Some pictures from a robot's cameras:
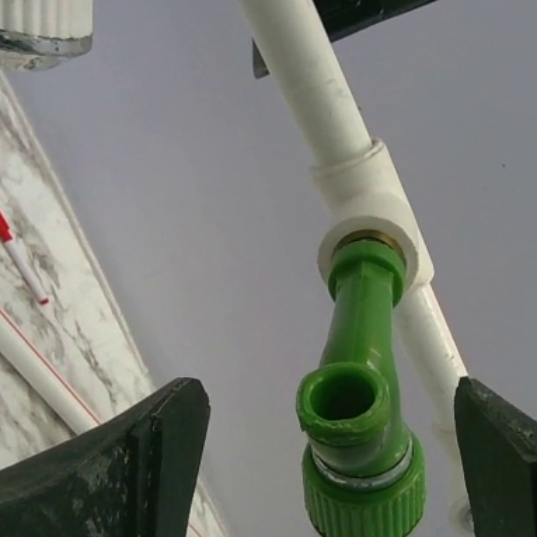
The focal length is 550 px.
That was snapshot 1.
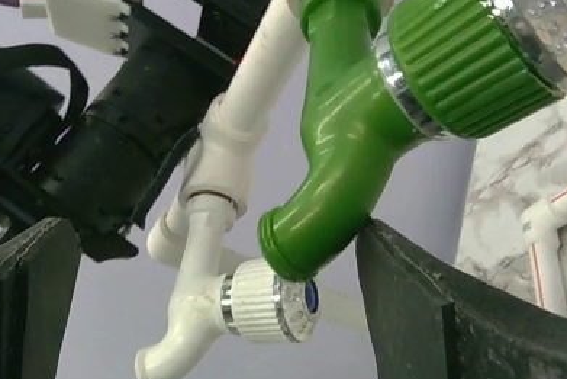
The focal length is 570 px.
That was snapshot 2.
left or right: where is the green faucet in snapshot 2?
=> right
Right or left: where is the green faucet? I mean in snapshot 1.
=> right
